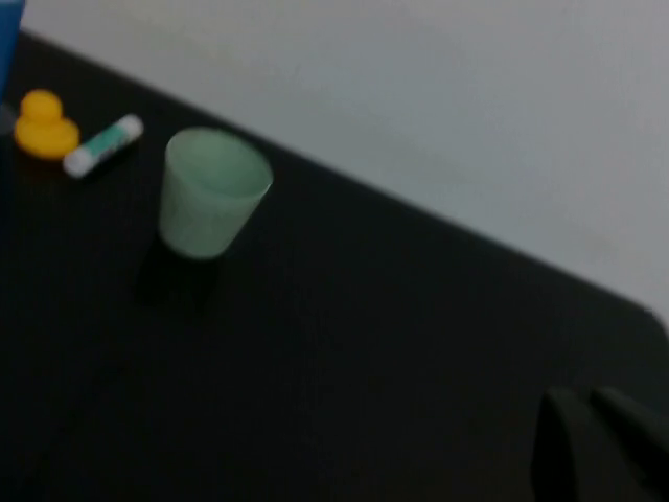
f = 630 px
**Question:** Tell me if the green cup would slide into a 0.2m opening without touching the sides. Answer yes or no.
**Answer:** Yes.

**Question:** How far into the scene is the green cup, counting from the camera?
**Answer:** 0.582m.

